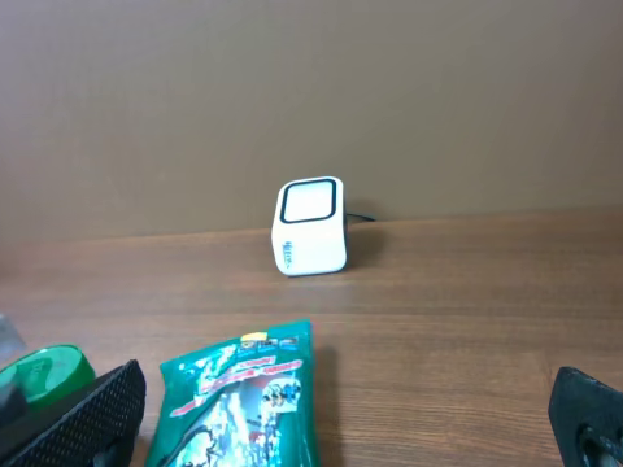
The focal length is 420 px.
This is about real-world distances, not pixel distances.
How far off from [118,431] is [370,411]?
26.2 centimetres

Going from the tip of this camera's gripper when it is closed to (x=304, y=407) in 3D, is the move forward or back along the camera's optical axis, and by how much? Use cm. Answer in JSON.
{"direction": "forward", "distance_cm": 21.1}

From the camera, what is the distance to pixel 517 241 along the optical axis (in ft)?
1.64

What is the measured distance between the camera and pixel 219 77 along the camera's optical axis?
0.60 meters

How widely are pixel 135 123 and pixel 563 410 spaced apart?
2.301 feet

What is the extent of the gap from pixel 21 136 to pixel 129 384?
2.661 feet

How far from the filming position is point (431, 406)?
308 mm

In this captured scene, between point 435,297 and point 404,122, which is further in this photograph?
point 404,122

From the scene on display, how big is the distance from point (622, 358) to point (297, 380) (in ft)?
0.84

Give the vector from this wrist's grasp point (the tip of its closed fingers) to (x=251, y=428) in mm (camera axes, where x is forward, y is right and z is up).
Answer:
(204, -50, -102)

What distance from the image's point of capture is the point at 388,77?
1.768 feet

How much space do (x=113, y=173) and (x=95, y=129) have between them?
0.07 metres

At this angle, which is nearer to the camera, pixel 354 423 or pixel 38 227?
pixel 354 423

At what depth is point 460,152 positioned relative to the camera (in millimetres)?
557

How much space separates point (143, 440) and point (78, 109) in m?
0.55

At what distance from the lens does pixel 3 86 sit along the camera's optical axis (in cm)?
70.5

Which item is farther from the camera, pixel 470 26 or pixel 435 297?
pixel 470 26

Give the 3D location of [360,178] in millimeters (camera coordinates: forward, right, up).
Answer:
(614, 73, 81)

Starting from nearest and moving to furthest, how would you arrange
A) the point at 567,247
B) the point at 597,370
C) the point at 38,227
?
the point at 597,370 → the point at 567,247 → the point at 38,227

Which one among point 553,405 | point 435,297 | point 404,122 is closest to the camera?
point 553,405

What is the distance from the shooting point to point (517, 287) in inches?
16.48

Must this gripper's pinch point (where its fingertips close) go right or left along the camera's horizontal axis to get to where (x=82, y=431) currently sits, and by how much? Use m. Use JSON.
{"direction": "left", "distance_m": 0.048}

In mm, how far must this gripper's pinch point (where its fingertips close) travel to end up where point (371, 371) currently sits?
278

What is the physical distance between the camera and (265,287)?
524 mm

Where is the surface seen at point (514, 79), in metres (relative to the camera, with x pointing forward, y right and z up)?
(0.498, 0.252, 0.191)

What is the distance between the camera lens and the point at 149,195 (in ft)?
2.39

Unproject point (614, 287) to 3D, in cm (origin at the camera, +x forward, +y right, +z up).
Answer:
(38.4, 29.6, -5.3)
